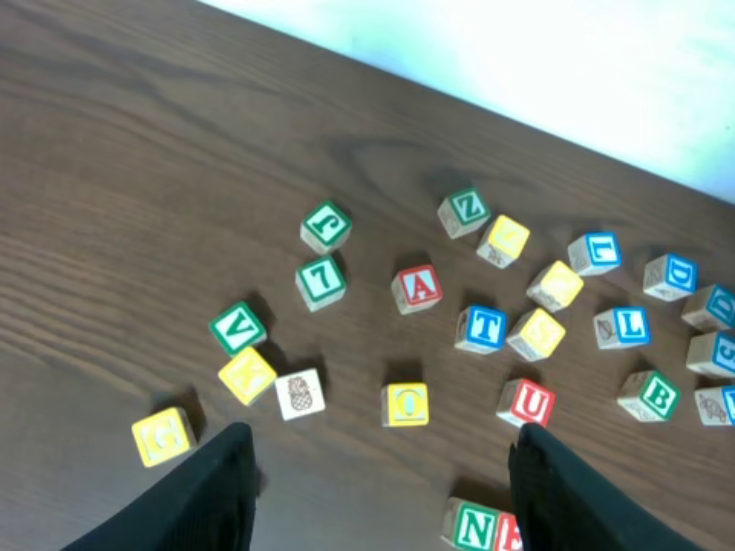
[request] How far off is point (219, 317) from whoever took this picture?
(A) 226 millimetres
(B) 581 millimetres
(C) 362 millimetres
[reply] C
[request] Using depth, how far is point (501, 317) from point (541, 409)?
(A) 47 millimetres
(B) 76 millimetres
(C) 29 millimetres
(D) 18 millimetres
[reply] B
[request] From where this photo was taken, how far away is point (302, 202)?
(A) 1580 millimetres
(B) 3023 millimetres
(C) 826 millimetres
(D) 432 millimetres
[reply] D
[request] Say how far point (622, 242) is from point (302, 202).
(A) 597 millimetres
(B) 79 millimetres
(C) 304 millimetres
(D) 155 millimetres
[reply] C
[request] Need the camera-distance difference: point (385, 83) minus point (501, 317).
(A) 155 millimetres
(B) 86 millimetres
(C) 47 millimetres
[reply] B
